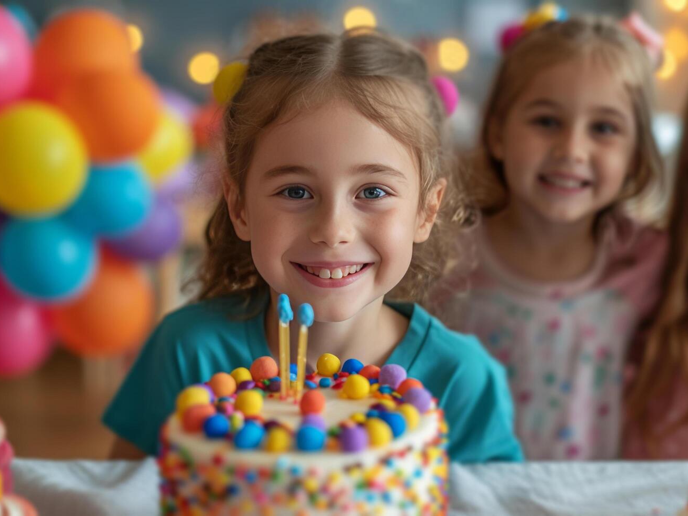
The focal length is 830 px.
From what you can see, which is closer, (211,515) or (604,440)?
(211,515)

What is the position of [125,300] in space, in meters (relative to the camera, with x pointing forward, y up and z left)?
(2.50, -0.13, 0.66)

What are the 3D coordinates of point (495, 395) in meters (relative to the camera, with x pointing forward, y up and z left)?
(1.11, -0.18, -0.20)

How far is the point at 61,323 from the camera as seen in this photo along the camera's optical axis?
245 centimetres

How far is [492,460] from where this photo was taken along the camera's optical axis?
1.15 meters

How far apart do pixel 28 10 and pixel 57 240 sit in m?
2.79

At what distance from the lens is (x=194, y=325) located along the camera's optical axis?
3.47ft

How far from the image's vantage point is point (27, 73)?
2141 mm

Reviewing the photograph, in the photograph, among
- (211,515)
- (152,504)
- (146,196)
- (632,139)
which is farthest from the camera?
(146,196)

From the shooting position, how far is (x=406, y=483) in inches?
25.5

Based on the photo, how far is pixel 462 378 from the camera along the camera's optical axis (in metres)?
1.06

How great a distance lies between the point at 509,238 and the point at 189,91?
334 cm

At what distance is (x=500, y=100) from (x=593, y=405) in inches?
24.9

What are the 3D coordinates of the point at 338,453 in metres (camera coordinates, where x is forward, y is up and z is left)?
(0.63, -0.15, 0.00)

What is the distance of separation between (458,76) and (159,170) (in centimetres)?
232

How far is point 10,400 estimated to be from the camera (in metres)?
3.30

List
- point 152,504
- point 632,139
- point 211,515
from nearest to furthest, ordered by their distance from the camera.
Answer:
1. point 211,515
2. point 152,504
3. point 632,139

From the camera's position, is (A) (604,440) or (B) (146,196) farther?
(B) (146,196)

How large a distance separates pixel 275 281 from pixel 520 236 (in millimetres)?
941

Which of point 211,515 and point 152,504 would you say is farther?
point 152,504

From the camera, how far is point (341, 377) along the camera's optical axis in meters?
0.81

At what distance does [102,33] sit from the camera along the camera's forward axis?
223 centimetres

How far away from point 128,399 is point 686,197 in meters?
1.12
